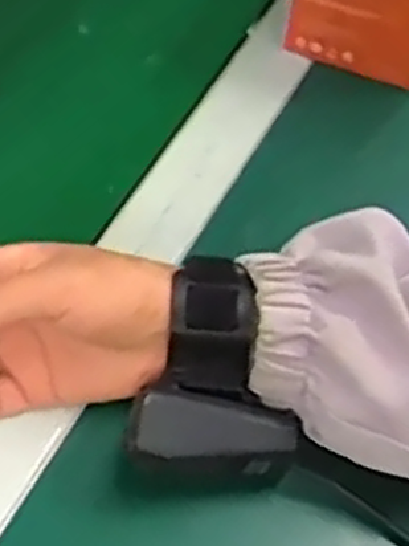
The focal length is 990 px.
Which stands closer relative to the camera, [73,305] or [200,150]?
[73,305]

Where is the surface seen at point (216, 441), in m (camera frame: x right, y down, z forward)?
(0.004, 0.068, 0.412)

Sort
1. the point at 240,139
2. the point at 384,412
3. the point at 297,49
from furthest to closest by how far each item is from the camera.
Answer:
1. the point at 297,49
2. the point at 240,139
3. the point at 384,412

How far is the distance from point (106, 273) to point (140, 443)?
0.07 metres

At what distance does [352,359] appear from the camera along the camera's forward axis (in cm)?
40.8

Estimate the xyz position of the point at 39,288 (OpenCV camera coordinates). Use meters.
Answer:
(-0.068, 0.006, 0.405)

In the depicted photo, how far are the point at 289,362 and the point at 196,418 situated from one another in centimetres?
4.4

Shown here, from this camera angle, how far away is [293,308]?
0.42 metres

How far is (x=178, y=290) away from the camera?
0.42 m

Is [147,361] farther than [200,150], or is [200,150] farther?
[200,150]

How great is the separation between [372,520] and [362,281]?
10.3cm

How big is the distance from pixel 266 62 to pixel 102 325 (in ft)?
0.83

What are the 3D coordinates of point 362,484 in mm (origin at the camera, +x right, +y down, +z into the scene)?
(65, 87, 434)

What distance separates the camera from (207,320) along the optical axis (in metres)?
0.42

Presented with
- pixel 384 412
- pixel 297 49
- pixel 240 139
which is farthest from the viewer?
pixel 297 49

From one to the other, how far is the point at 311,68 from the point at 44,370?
0.27 m

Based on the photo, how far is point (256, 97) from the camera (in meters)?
0.57

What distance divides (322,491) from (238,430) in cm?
5.0

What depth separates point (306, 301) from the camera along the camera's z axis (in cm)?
42.0

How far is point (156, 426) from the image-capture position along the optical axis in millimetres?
409

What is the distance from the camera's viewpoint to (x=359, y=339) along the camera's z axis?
410mm

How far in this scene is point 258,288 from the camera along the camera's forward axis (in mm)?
423

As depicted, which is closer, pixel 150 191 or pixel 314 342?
pixel 314 342
